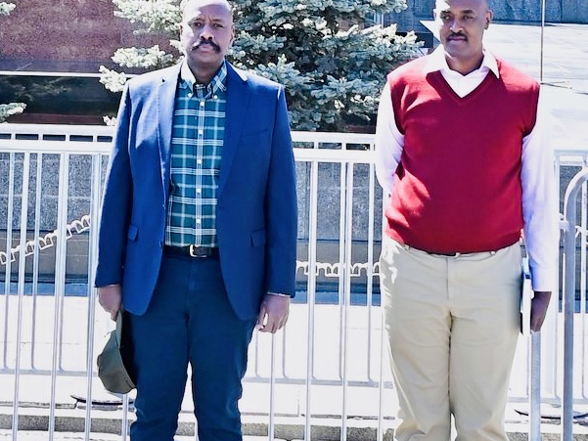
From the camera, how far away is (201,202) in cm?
527

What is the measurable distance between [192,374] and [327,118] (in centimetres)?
822

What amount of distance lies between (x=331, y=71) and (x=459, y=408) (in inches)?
340

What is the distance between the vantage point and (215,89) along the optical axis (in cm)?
533

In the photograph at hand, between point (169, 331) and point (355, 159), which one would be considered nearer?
point (169, 331)

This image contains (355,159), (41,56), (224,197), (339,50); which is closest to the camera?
(224,197)

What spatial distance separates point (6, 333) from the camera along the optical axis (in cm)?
767

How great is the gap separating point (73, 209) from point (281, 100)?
5.86 metres

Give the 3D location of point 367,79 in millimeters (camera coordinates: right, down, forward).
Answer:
(632, -1215, 13834)

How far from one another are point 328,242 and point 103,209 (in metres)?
5.63

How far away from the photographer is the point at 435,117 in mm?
5182

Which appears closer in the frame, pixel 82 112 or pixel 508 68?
pixel 508 68

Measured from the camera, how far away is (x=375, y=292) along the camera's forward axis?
35.3 ft

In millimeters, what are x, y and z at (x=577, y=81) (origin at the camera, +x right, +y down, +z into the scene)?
(3727, -1822, 21158)

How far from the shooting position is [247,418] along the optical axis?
7694 millimetres

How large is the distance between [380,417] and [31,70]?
34.7ft

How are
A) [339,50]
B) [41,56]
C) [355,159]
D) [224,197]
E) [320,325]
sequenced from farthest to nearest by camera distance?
[41,56], [339,50], [320,325], [355,159], [224,197]

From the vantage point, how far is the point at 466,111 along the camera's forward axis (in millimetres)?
5166

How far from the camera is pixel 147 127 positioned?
17.5ft

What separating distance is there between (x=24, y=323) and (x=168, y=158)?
4.26 metres

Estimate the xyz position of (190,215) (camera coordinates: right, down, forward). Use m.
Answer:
(-0.34, -0.02, 5.27)

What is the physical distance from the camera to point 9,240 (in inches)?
312

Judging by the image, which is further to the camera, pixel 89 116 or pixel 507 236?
pixel 89 116
